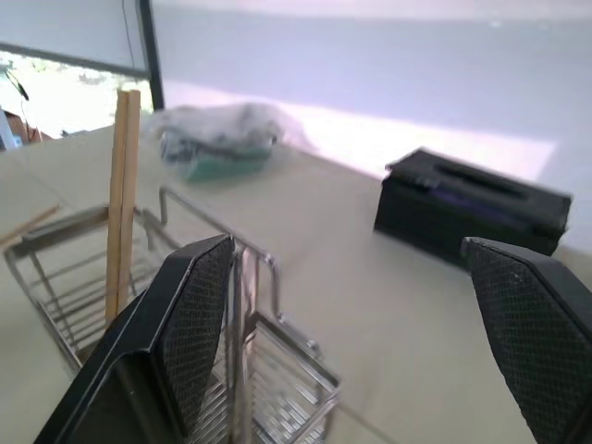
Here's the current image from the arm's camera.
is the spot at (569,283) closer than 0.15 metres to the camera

yep

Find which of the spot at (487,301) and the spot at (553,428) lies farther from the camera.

the spot at (487,301)

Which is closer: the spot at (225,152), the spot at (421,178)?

the spot at (421,178)

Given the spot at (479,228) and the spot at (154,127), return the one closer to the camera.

the spot at (479,228)

